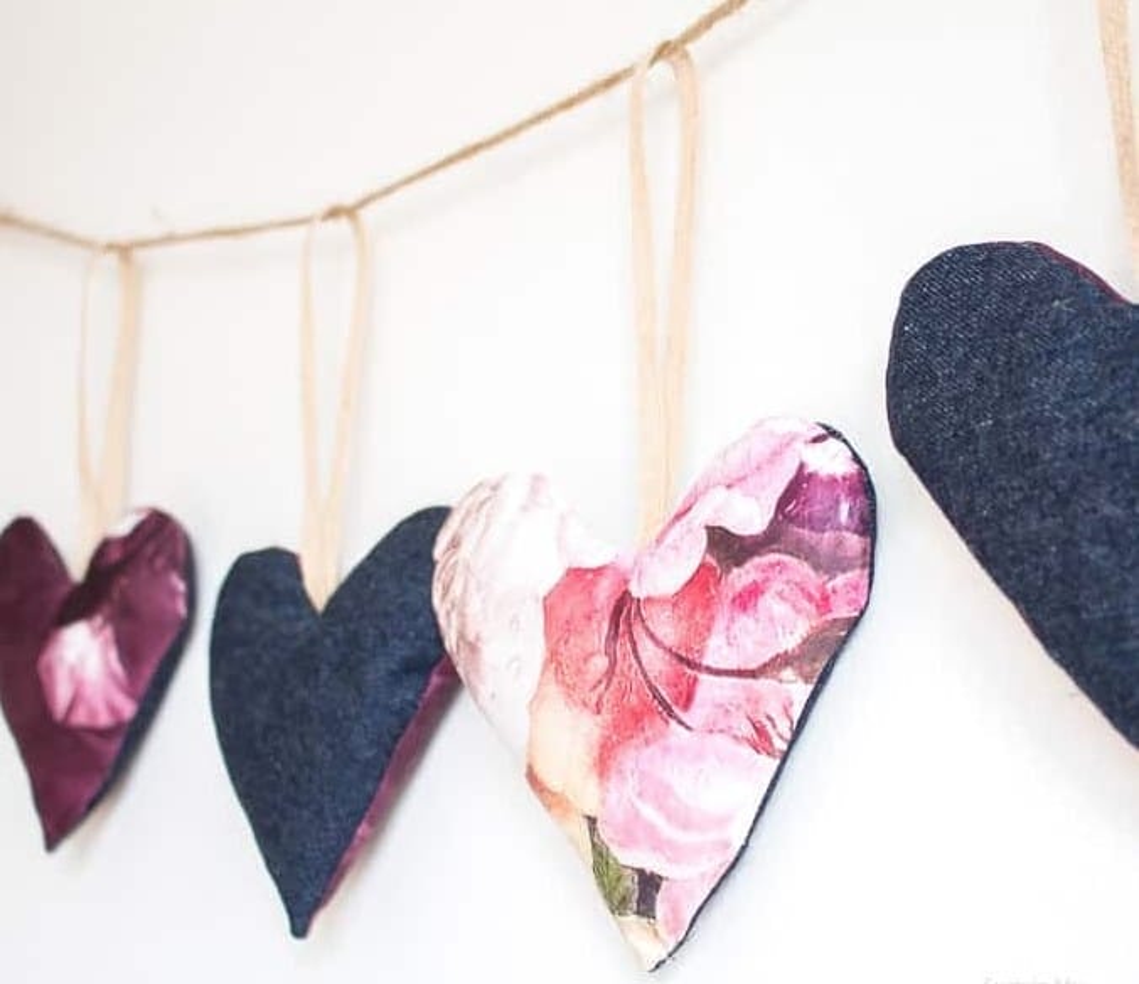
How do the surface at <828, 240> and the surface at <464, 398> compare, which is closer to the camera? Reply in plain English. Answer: The nearer one is the surface at <828, 240>.
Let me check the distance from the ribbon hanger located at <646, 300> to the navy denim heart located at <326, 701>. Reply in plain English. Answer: Straight line: 12.9 cm.
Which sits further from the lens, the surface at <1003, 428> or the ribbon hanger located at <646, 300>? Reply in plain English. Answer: That would be the ribbon hanger located at <646, 300>.
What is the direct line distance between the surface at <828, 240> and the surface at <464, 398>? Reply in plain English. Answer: That's roughly 12.0 cm.
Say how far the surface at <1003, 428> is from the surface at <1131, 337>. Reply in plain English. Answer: Close to 2.9 cm.
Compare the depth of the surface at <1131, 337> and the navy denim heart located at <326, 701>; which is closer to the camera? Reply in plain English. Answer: The surface at <1131, 337>, by the look of it.
